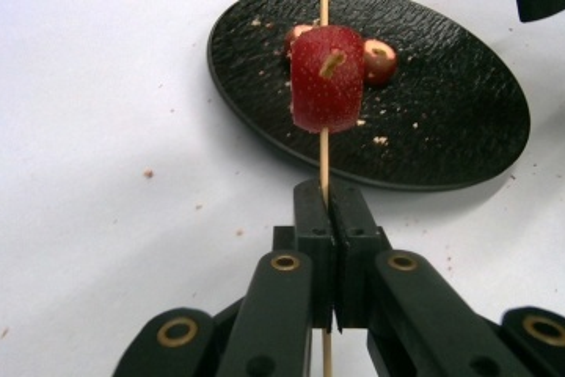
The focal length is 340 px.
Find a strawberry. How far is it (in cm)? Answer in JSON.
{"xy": [327, 51], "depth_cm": 8.3}
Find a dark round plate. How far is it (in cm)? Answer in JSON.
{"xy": [441, 135], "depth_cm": 20.5}
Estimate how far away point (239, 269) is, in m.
0.150
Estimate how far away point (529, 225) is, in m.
0.189
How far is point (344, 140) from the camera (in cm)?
18.9
